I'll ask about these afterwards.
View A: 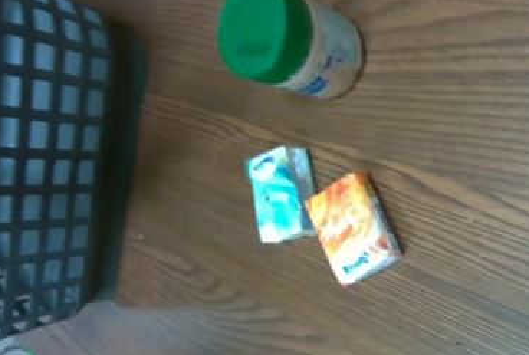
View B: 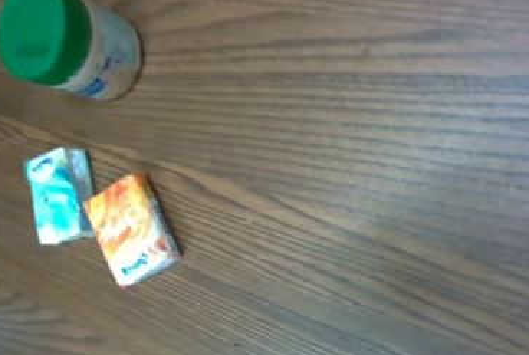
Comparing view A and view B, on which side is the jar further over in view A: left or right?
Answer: right
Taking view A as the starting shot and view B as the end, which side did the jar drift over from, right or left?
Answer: right
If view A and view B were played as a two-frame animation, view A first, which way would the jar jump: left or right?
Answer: left
